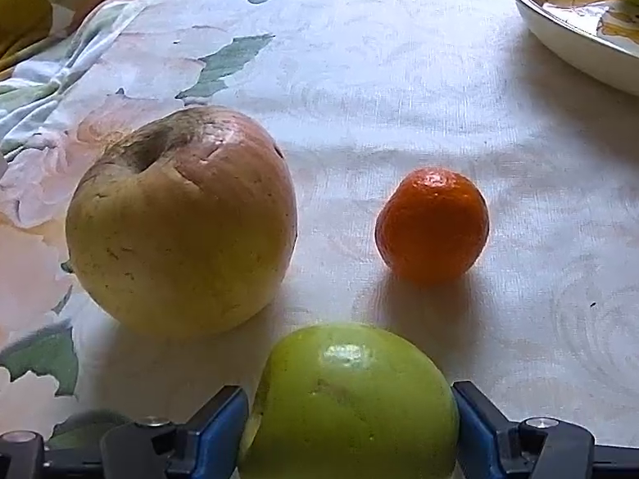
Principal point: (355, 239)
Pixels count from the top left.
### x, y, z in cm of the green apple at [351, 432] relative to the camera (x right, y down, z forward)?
(0.0, 3.2, 11.2)

